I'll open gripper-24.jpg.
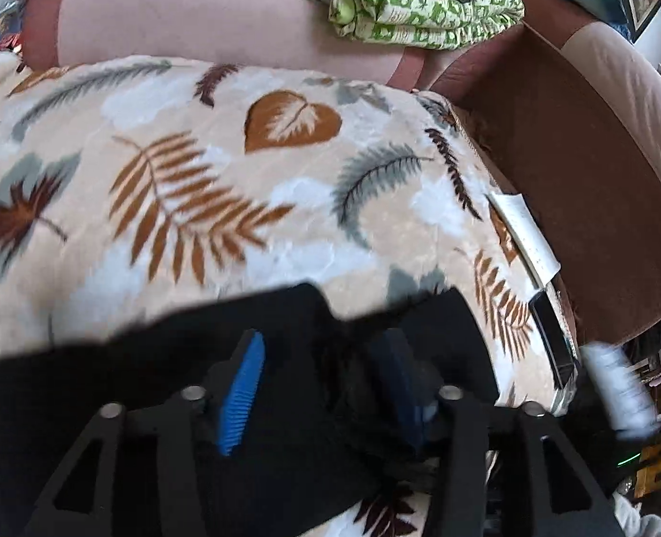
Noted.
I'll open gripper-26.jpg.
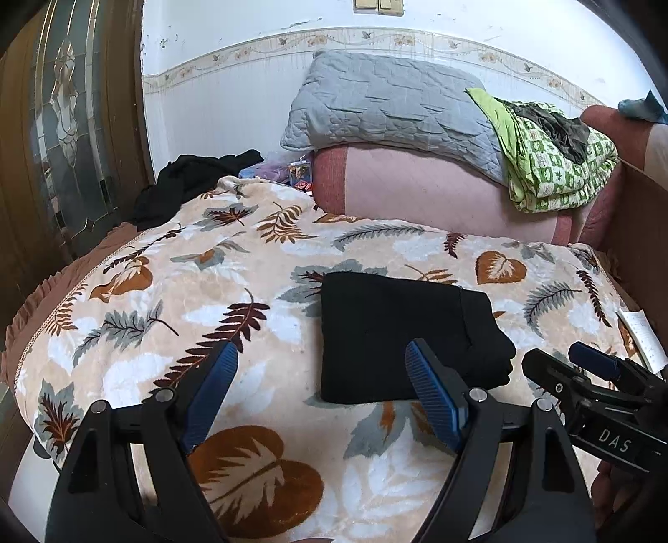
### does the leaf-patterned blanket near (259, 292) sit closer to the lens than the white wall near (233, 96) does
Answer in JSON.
{"answer": true}

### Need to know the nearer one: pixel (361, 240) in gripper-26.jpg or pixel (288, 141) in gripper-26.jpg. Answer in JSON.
{"answer": "pixel (361, 240) in gripper-26.jpg"}

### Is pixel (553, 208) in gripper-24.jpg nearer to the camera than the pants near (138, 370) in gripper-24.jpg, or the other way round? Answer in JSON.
{"answer": "pants near (138, 370) in gripper-24.jpg"}

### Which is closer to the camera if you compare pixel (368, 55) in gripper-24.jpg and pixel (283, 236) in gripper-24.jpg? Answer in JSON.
{"answer": "pixel (283, 236) in gripper-24.jpg"}

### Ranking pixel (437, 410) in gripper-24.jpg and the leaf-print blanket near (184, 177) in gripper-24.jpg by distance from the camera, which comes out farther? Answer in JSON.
{"answer": "leaf-print blanket near (184, 177) in gripper-24.jpg"}

